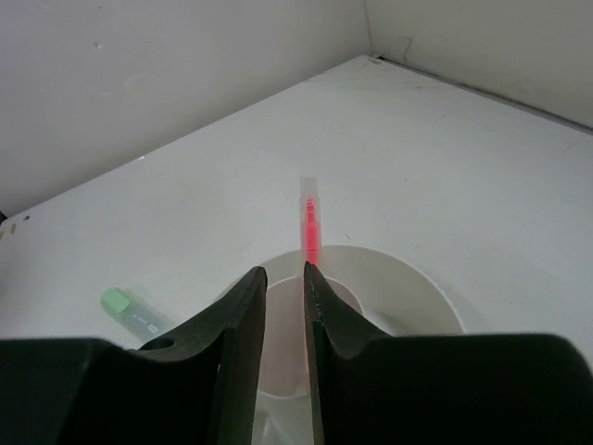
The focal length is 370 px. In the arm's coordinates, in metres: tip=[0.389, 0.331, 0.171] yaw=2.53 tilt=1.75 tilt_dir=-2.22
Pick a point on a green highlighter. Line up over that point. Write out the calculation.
Green highlighter: pixel (131, 312)
Spot straight below the gripper: (341, 420)
Offset right in the picture ≈ -0.188 m
Offset up in the picture ≈ 0.110 m
Picture right, in the arm's axes = (cos(yaw), sin(yaw)) = (cos(2.53), sin(2.53)) = (-0.819, 0.574)
Picture up, in the arm's axes = (-sin(yaw), cos(yaw)) = (-0.574, -0.819)
Move = offset right × picture right + offset up × picture up = -0.188 × (-0.819, 0.574) + 0.110 × (-0.574, -0.819) = (0.091, -0.198) m
Target = tip + move = (0.389, 0.331) + (0.091, -0.198) = (0.480, 0.133) m
Distance to move = √(0.091² + (-0.198)²) = 0.218 m
Already lined up (within 0.02 m)? 0.218 ≥ 0.02, so no
